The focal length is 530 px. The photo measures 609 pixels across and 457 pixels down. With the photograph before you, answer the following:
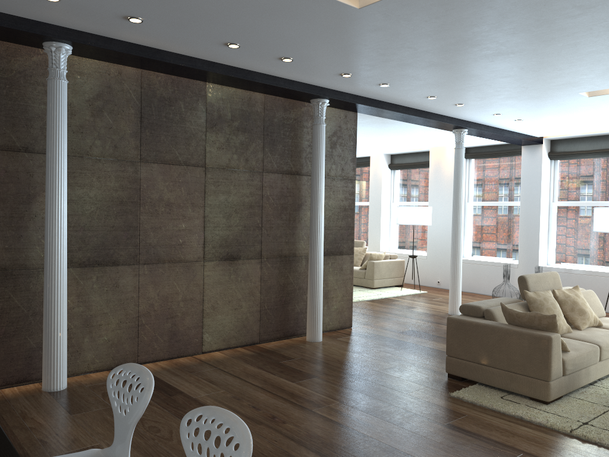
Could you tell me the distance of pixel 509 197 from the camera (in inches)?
412

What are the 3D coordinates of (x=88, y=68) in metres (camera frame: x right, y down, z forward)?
(-1.97, -1.46, 4.81)

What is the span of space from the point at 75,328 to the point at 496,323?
381 cm

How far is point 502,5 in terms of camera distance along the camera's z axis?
3.62m

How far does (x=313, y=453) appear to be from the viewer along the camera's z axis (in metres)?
3.39

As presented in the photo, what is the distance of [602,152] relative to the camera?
9.00m

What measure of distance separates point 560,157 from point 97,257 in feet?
27.0

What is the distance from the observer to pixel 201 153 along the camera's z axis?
559 centimetres

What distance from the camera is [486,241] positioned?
10.8 m

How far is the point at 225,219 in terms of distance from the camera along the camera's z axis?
5802mm

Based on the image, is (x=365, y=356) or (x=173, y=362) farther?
(x=365, y=356)

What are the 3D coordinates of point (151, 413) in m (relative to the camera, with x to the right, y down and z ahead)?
(-1.15, 1.40, 3.99)

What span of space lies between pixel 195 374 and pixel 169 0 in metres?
3.23

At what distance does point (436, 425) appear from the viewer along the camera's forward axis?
388 centimetres

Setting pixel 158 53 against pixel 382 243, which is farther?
pixel 382 243

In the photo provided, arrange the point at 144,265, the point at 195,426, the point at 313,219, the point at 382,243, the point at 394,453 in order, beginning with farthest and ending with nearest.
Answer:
1. the point at 382,243
2. the point at 313,219
3. the point at 144,265
4. the point at 394,453
5. the point at 195,426

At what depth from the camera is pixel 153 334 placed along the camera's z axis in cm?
530

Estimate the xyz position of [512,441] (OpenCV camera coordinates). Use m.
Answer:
(1.43, 1.46, 3.62)

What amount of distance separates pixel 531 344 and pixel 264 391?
228 cm

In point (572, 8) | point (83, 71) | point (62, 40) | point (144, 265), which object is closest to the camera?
point (572, 8)

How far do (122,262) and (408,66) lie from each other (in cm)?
337

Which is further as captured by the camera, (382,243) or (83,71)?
(382,243)

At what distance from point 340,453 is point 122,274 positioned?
279cm
